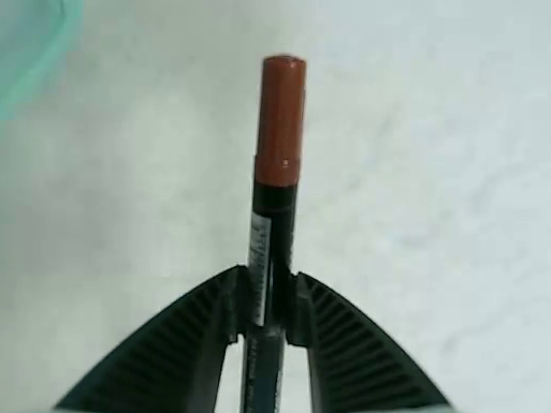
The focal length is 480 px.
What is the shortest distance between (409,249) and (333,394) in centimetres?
13.4

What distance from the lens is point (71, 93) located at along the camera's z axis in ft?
0.63

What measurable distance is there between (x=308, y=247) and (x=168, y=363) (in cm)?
12.1

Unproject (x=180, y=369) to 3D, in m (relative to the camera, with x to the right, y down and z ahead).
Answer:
(-0.018, 0.031, 0.094)

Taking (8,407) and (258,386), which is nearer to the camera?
(258,386)

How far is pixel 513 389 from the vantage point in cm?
23.0

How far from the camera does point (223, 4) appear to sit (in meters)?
0.18

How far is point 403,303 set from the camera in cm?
21.8

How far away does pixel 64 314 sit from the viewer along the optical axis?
21.3 centimetres

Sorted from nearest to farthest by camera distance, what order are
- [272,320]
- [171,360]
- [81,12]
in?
[171,360] → [272,320] → [81,12]

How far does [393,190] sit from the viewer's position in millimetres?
206

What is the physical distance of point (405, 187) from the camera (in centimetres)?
20.5

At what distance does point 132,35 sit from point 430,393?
0.16 meters

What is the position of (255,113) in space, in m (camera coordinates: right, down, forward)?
(-0.008, -0.038, 0.196)

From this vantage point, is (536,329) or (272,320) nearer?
(272,320)

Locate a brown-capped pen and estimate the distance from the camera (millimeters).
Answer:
(278,142), 110 millimeters

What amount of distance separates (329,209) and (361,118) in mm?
40

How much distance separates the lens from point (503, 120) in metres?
0.20
